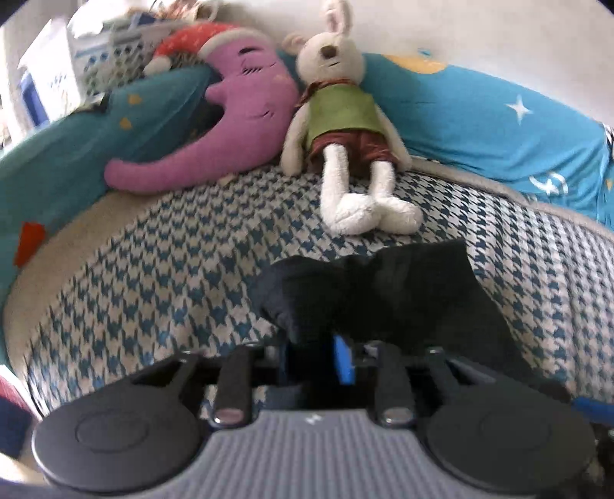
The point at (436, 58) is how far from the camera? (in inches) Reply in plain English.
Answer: The depth at the point at (436, 58) is 14.9 in.
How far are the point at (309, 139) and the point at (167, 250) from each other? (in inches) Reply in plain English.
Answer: The segment joining the point at (309, 139) and the point at (167, 250) has a length of 8.7 in.
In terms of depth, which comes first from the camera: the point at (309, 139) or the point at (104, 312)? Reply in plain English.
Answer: Comparing the point at (309, 139) and the point at (104, 312), the smaller distance from the camera belongs to the point at (104, 312).
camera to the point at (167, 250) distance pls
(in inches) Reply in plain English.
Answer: The camera is separated from the point at (167, 250) by 10.3 in.
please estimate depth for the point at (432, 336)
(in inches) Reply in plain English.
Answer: Seen from the camera, the point at (432, 336) lies at a depth of 6.2 in.
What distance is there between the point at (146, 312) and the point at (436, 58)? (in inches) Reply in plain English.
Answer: Between the point at (146, 312) and the point at (436, 58), the distance is 22.5 in.
